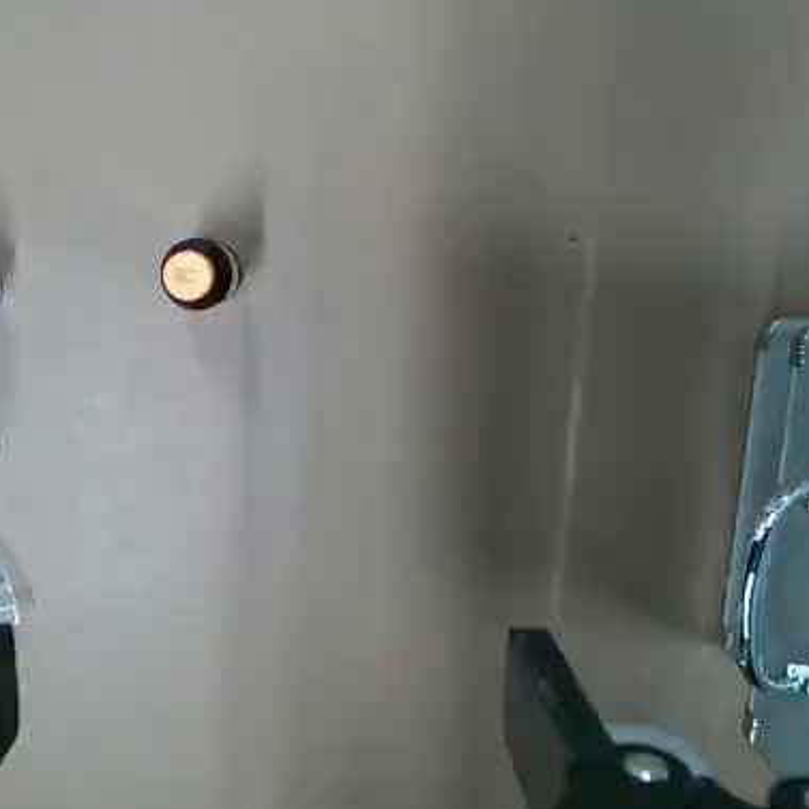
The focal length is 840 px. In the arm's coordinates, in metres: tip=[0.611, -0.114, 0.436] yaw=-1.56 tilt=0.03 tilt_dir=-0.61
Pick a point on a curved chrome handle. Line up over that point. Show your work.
Curved chrome handle: pixel (801, 679)
Where the gripper would land: (299, 377)
Error right in the image ≈ 0.255 m
Error up in the image ≈ -0.132 m
Image right, in the arm's axes = (cos(yaw), sin(yaw)) = (cos(-1.56), sin(-1.56)) = (0.011, -1.000)
Image up, in the arm's axes = (-sin(yaw), cos(yaw)) = (1.000, 0.011)
Move = error right × image right + error up × image up = 0.255 × (0.011, -1.000) + (-0.132) × (1.000, 0.011) = (-0.129, -0.256) m
New position = tip + move = (0.611, -0.114) + (-0.129, -0.256) = (0.482, -0.370) m
Distance to move = √((-0.129)² + (-0.256)²) = 0.287 m
Lined up before the move (within 0.02 m)? 0.287 ≥ 0.02, so no
